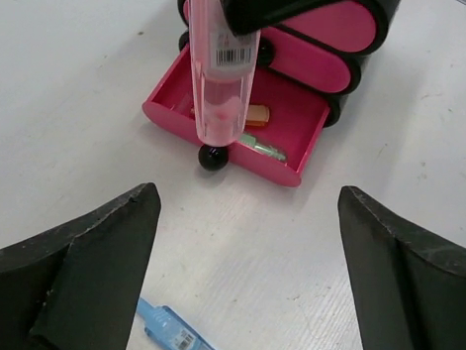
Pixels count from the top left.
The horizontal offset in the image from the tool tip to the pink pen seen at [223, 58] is 8 mm to the left.
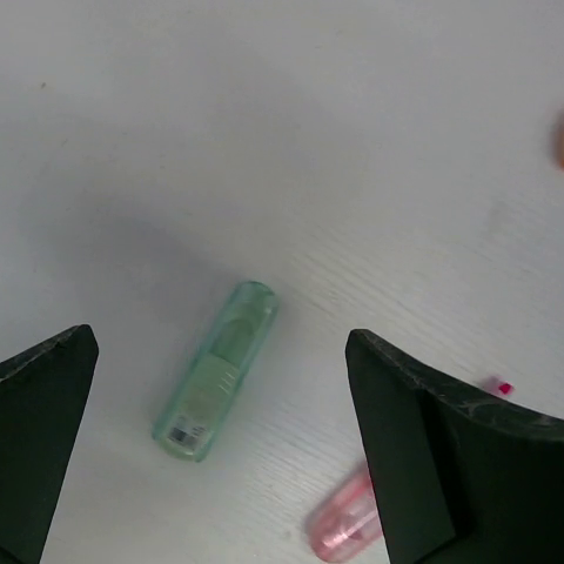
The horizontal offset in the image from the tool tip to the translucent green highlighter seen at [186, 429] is 17 mm to the left.
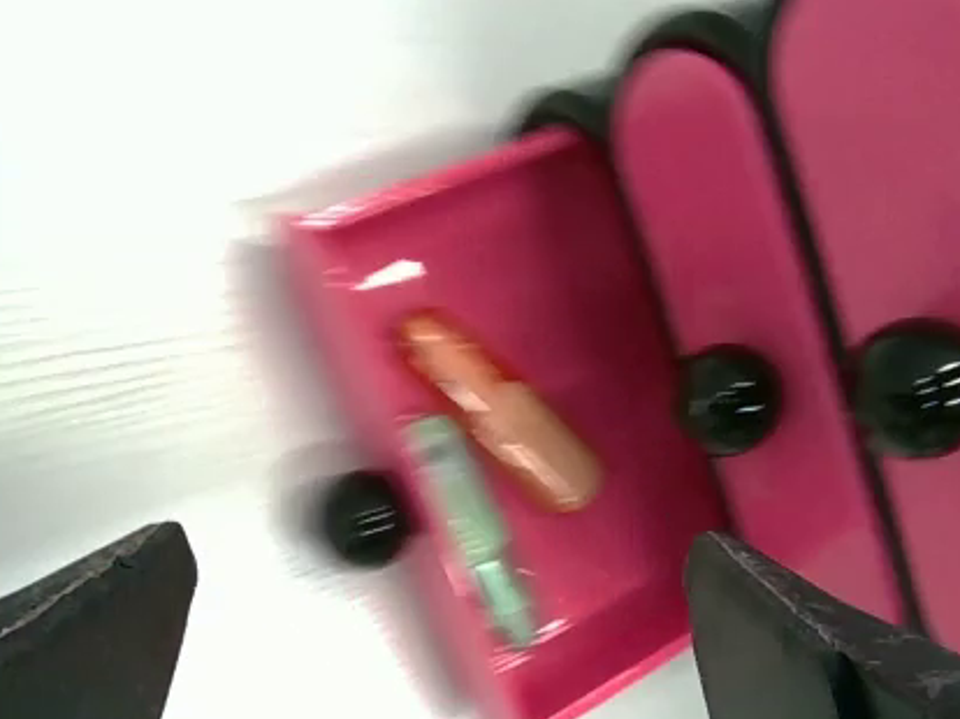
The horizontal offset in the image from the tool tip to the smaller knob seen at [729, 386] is 73 mm to the right.
